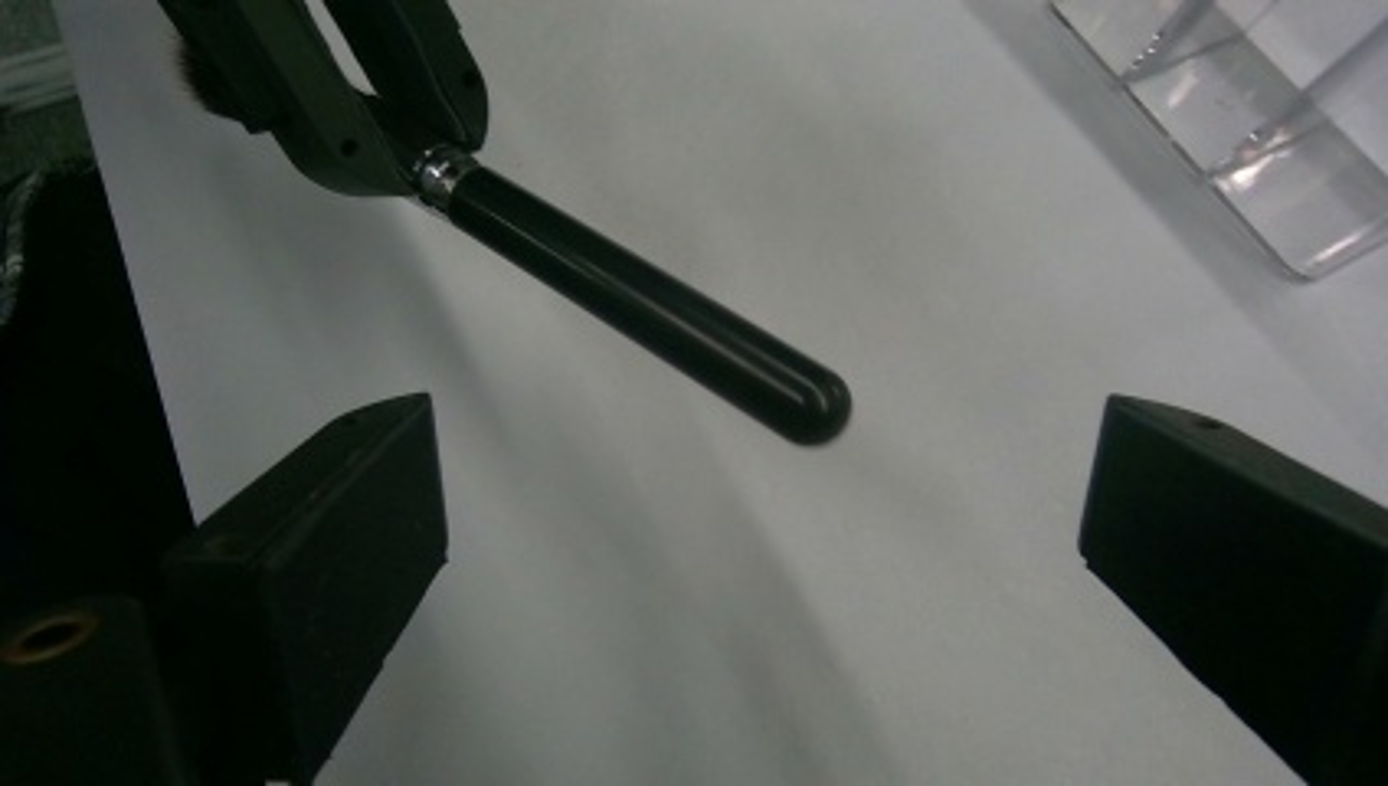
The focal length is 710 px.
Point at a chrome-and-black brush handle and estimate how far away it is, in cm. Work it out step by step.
Location: (738, 361)
Endpoints: (612, 327), (650, 265)
Apparent span = sqrt((650 - 612)^2 + (327 - 265)^2) = 73 px
True span: about 1.1 cm
Distance from the camera = focal length * true span / apparent span = 710 * 1.1 / 73 = 10.7 cm
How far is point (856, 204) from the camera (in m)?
0.21
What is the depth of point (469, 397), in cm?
18.3
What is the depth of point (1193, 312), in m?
0.21
